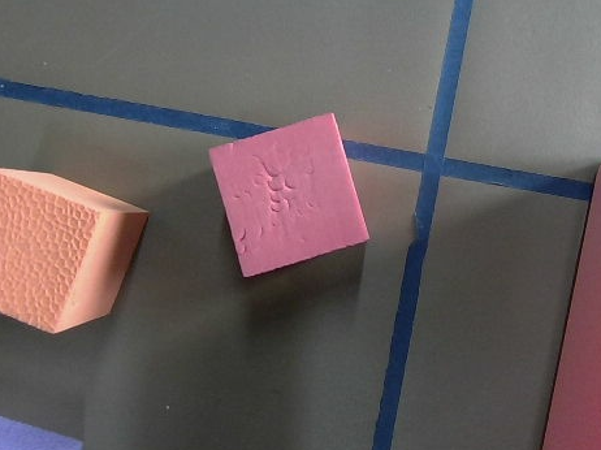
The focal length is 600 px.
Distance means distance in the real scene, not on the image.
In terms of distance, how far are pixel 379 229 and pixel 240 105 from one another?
103mm

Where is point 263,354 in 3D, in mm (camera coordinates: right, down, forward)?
(-20, 71, 337)

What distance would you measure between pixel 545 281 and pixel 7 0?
1.111 feet

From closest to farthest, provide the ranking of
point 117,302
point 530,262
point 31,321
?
1. point 31,321
2. point 530,262
3. point 117,302

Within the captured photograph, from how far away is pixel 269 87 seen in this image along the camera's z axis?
0.333 m

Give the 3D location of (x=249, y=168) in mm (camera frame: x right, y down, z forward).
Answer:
(-23, -26, 276)

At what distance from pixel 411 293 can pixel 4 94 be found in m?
0.253

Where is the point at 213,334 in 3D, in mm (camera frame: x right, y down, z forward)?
(-47, 60, 339)

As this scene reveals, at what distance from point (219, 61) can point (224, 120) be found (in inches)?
1.30

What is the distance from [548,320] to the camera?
0.321 m

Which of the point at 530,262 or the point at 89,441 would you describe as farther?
the point at 89,441

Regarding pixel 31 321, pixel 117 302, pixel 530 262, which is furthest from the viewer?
pixel 117 302

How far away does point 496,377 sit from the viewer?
324 mm

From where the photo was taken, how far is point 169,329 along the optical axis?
0.341 metres

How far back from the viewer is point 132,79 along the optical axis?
340mm

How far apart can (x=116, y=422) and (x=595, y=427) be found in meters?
0.246

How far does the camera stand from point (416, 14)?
32.4 cm

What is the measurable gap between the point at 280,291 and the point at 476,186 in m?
0.122

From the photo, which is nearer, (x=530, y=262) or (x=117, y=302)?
(x=530, y=262)

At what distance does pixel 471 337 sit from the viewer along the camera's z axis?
1.066 ft

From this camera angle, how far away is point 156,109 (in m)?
0.339

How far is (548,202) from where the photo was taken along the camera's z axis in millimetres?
319
